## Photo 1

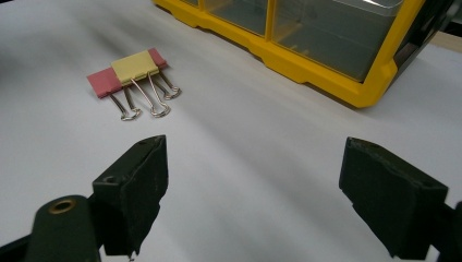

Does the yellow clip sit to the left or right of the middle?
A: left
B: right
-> A
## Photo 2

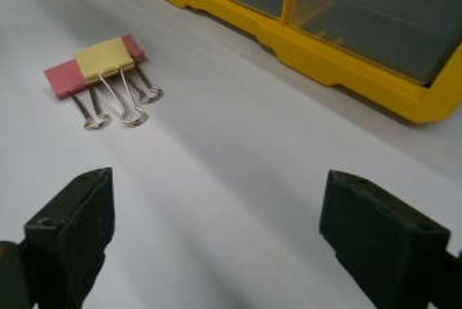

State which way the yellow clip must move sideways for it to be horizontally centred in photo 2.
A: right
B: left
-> A
